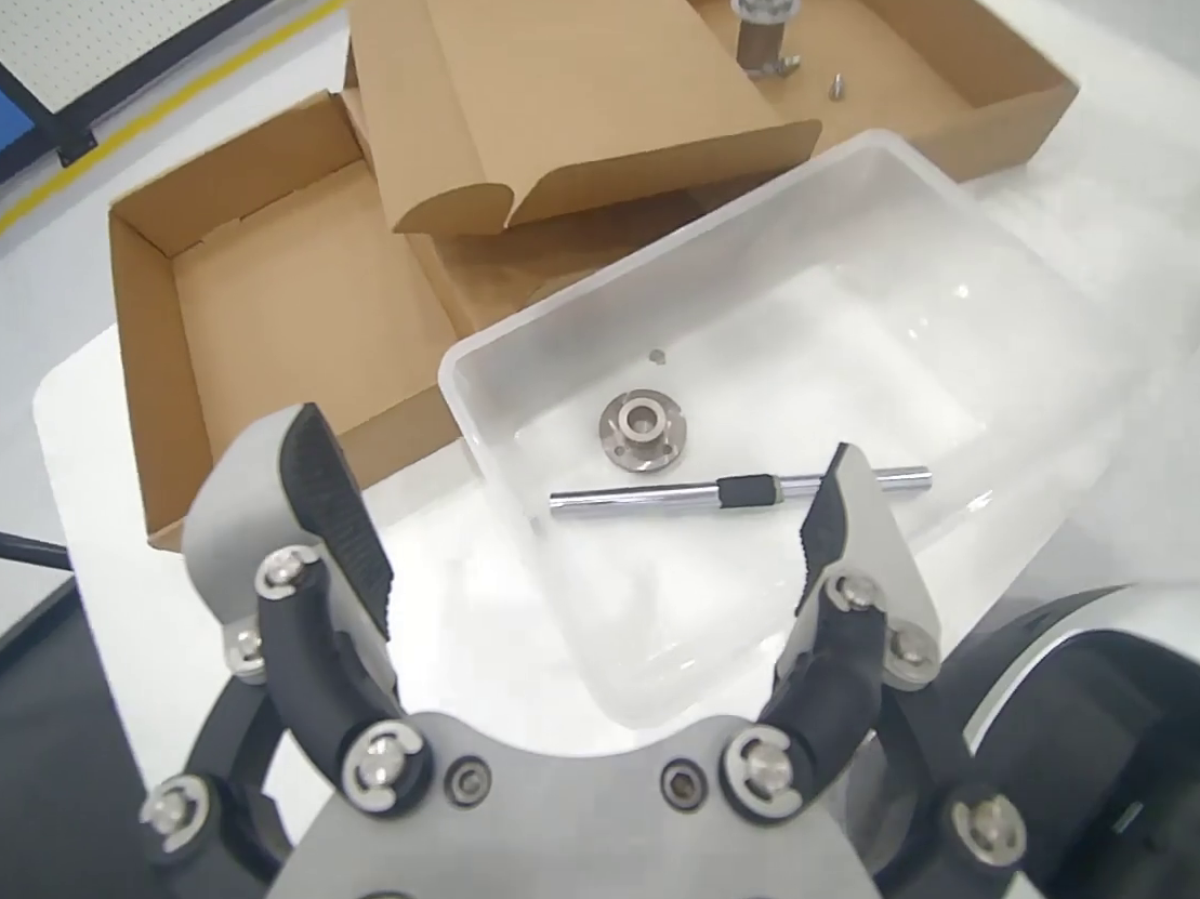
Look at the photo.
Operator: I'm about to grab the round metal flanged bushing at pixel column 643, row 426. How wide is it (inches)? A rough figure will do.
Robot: 2in
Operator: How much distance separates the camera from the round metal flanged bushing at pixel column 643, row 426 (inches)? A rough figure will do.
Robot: 13in
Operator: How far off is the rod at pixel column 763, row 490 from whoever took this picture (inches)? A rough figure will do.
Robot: 12in
